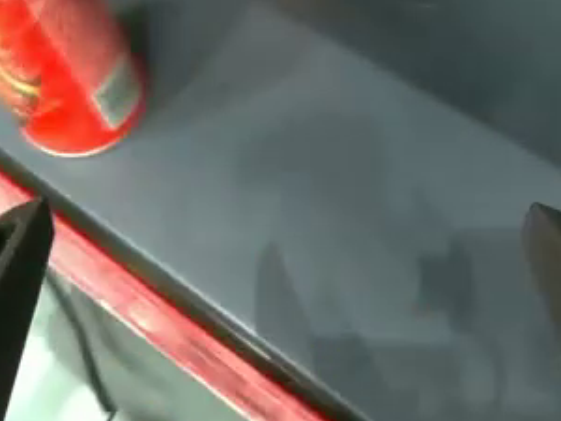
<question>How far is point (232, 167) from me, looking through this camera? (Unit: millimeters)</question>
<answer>The depth of point (232, 167) is 302 mm.</answer>
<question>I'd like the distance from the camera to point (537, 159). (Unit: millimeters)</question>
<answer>Seen from the camera, point (537, 159) lies at a depth of 303 mm.</answer>
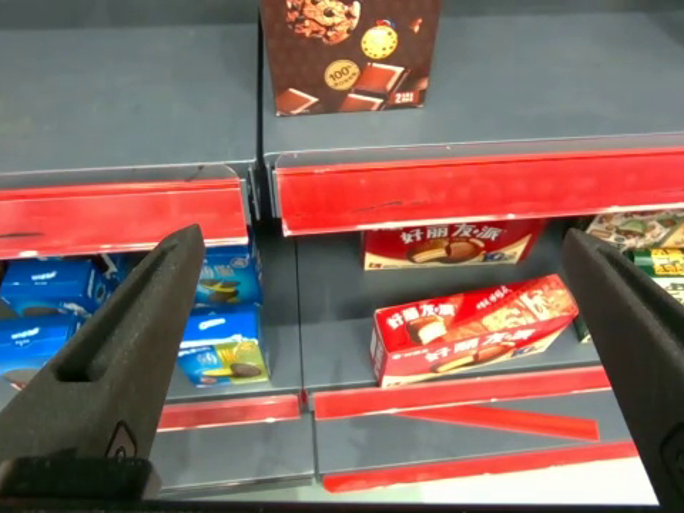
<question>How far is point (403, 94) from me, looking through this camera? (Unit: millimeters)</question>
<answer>The depth of point (403, 94) is 315 mm.</answer>
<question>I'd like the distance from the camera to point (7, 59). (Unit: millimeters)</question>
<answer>Seen from the camera, point (7, 59) lies at a depth of 326 mm.</answer>
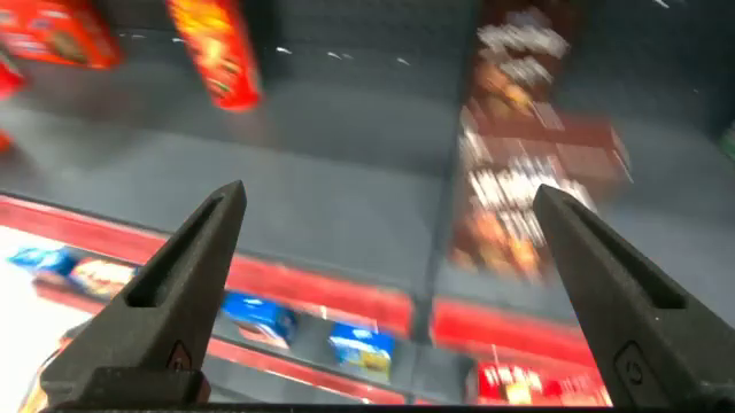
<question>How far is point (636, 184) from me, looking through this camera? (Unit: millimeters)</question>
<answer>The depth of point (636, 184) is 413 mm.</answer>
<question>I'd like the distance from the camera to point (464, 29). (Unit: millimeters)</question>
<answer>Seen from the camera, point (464, 29) lies at a depth of 455 mm.</answer>
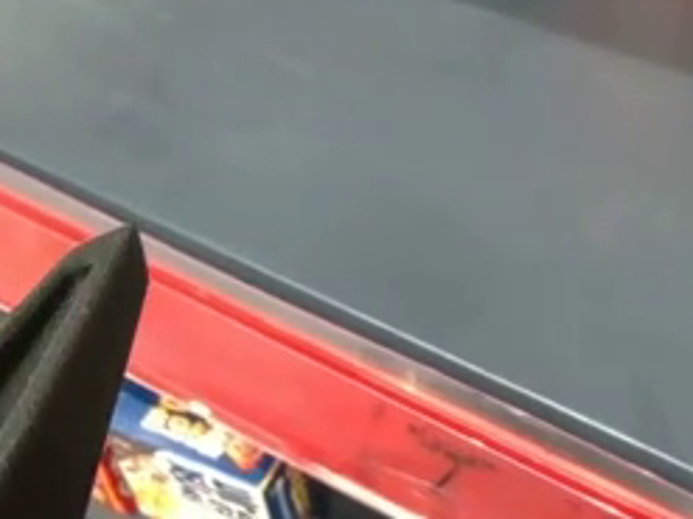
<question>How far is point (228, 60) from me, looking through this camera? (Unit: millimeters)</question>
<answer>The depth of point (228, 60) is 343 mm.</answer>
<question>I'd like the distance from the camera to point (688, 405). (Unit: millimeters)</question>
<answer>Seen from the camera, point (688, 405) lies at a depth of 245 mm.</answer>
